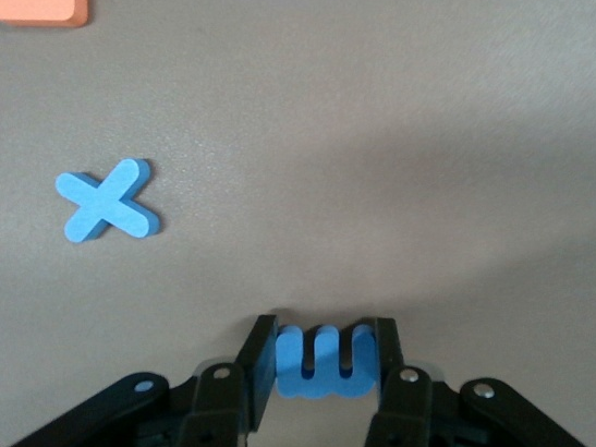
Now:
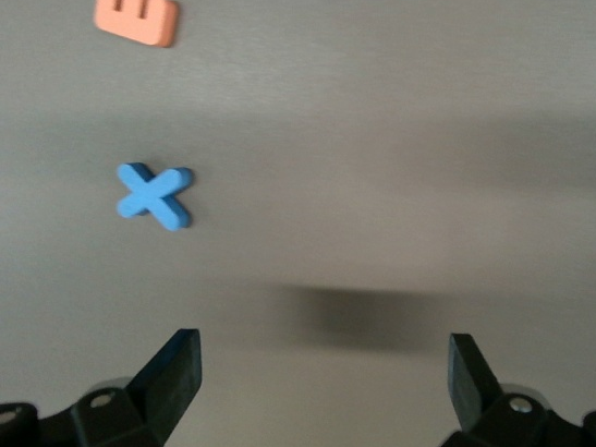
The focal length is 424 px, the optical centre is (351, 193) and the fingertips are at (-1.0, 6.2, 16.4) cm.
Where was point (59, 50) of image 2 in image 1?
out of view
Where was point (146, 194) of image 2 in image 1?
[99, 202]
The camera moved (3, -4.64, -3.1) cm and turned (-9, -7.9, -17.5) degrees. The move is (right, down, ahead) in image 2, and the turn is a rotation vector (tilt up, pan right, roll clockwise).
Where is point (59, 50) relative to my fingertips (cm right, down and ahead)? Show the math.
Same point in image 1: out of view, so can't triangulate
Depth by eye ≈ 19.3 cm
Right of the camera ≈ -13.5 cm
Down from the camera ≈ -6.6 cm
From the fingertips = (right, down, depth) - fingertips = (-13.5, -6.6, 19.3) - (-1.0, 6.2, 16.4) = (-12.5, -12.8, 2.9) cm
If I closed now, would that point be between the fingertips? no
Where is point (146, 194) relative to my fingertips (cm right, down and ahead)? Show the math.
Same point in image 1: (99, 202)
Lens distortion: small
With the camera's turn undone = (99, 202) rotated by (9, 7.9, 17.5) degrees = (186, 73)
Shift in y = 73 - 194 = -121 px
Pixels from centre = 73 - 193 = -120 px
Depth = (focal length · move down - pixels from centre · move ahead) / shift = (424 · (-4.64) - (-120) · (-3.1)) / (-121) = (-1967.36 - 372) / (-121) = -2339.36 / (-121) = 19.3 cm
Right of the camera = (x - centre x) · depth / focal length = (146 - 351) · 19.3 / 424 = -9.3 cm
Down from the camera = (y - centre y) · depth / focal length = (194 - 193) · 19.3 / 424 = 0.0 cm
From the fingertips = (right, down, depth) - fingertips = (-9.3, 0.0, 19.3) - (-1.0, 6.2, 16.4) = (-8.3, -6.2, 2.9) cm
If I closed now, would that point be between the fingertips? no
